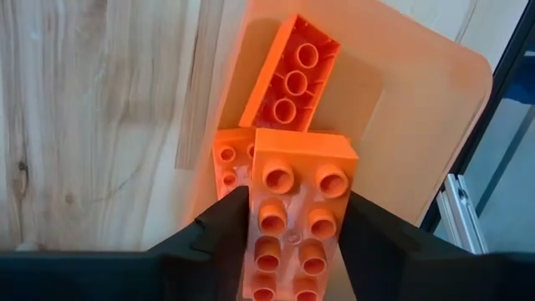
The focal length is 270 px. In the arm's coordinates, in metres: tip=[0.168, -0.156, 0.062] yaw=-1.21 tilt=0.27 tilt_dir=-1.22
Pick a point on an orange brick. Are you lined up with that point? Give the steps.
Orange brick: pixel (232, 150)
Going straight down, the gripper lands at: (294, 200)
Gap right in the image ≈ -0.017 m
Gap up in the image ≈ 0.005 m
Image right, in the arm's axes = (cos(yaw), sin(yaw)) = (cos(-1.21), sin(-1.21)) = (0.353, -0.936)
Image up, in the arm's axes = (-sin(yaw), cos(yaw)) = (0.936, 0.353)
Move = gap right × image right + gap up × image up = -0.017 × (0.353, -0.936) + 0.005 × (0.936, 0.353) = (-0.001, 0.018) m
New position = tip + move = (0.168, -0.156) + (-0.001, 0.018) = (0.167, -0.138) m
Length of the move = √((-0.001)² + 0.018²) = 0.018 m
Lined up (within 0.02 m)? 0.018 < 0.02, so yes
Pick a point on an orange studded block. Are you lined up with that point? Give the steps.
Orange studded block: pixel (281, 105)
Going straight down, the gripper lands at: (294, 200)
Gap right in the image ≈ 0.010 m, ignoring height (the point only appears left of the landing spot because of the viewpoint)
Gap up in the image ≈ 0.028 m
Image right, in the arm's axes = (cos(yaw), sin(yaw)) = (cos(-1.21), sin(-1.21)) = (0.353, -0.936)
Image up, in the arm's axes = (-sin(yaw), cos(yaw)) = (0.936, 0.353)
Move = gap right × image right + gap up × image up = 0.010 × (0.353, -0.936) + 0.028 × (0.936, 0.353) = (0.030, 0.001) m
New position = tip + move = (0.168, -0.156) + (0.030, 0.001) = (0.198, -0.155) m
Length of the move = √(0.030² + 0.001²) = 0.030 m
Lined up (within 0.02 m)? 0.030 ≥ 0.02, so no
